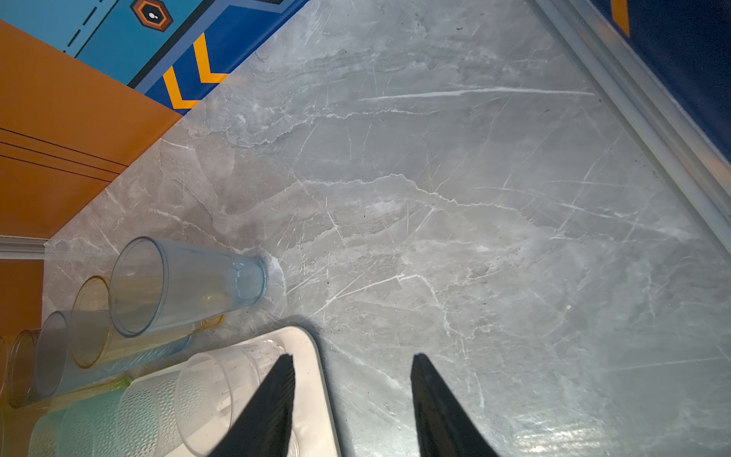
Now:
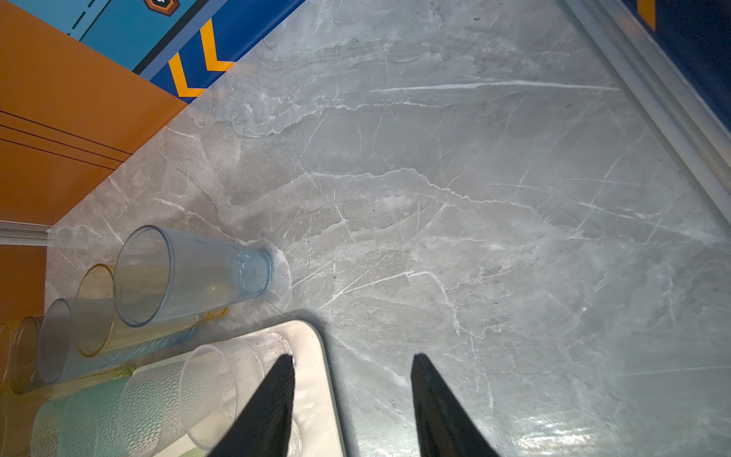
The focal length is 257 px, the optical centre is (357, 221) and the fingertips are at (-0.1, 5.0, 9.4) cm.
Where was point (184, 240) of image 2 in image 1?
[179, 250]
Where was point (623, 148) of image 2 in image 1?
[601, 150]
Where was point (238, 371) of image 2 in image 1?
[234, 378]
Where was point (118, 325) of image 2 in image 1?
[114, 336]
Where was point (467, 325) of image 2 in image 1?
[457, 326]
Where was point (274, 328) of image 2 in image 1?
[269, 335]
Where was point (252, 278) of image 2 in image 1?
[247, 285]
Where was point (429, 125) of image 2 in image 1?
[416, 132]
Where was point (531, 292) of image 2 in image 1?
[518, 292]
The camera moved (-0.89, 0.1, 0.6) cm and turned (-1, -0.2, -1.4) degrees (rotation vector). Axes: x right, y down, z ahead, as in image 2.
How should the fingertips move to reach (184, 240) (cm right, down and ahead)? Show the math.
Same point in image 1: (179, 250)
Lens distortion: small
Without the rotation = (179, 250) rotated by (1, 0.2, 1.4) degrees = (180, 241)
Disparity in x = 180 - 184 = -4 px, too small to triangulate
Depth by eye ≈ 23.7 cm
Right of the camera = (x - centre x) * depth / focal length = (184 - 357) * 23.7 / 257 = -16.0 cm
Down from the camera = (y - centre y) * depth / focal length = (240 - 221) * 23.7 / 257 = 1.8 cm
From the fingertips = (right, down, depth) - fingertips = (-16.0, 1.8, 23.7) - (-0.1, 5.0, 9.4) = (-15.9, -3.2, 14.3) cm
If I closed now, would that point be between the fingertips? no
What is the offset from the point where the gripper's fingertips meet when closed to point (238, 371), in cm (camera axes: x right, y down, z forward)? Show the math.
Same point in image 1: (234, 378)
Lens distortion: small
Without the rotation = (234, 378) rotated by (1, 0.2, 1.4) degrees = (233, 369)
Disparity in x = 233 - 238 = -5 px, too small to triangulate
Depth by eye ≈ 23.3 cm
Right of the camera ≈ -10.7 cm
Down from the camera ≈ 12.8 cm
From the fingertips = (right, down, depth) - fingertips = (-10.7, 12.8, 23.3) - (-0.1, 5.0, 9.4) = (-10.6, 7.8, 13.9) cm
If I closed now, would that point be between the fingertips? no
